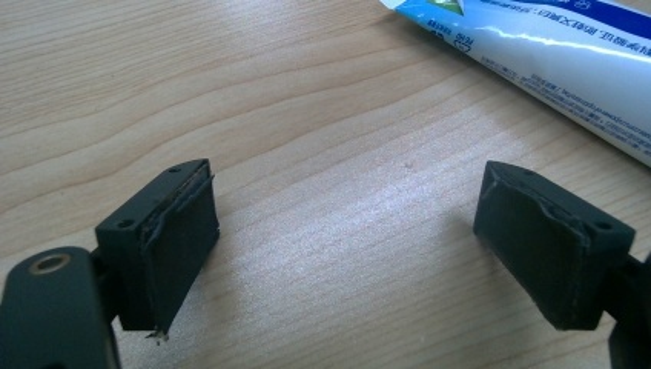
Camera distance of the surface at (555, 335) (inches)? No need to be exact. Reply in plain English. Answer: The z-distance from the camera to the surface at (555, 335) is 4 in.
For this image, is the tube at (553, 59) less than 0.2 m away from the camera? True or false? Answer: true
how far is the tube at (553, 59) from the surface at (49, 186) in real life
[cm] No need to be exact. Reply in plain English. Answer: The distance separating the surface at (49, 186) and the tube at (553, 59) is roughly 17 cm.
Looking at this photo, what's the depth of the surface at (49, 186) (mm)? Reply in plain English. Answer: The camera sees the surface at (49, 186) at a depth of 108 mm.
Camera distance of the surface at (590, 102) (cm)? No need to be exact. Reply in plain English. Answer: The surface at (590, 102) lies at roughly 11 cm from the camera.
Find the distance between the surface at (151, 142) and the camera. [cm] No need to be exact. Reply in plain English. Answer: The surface at (151, 142) lies at roughly 12 cm from the camera.
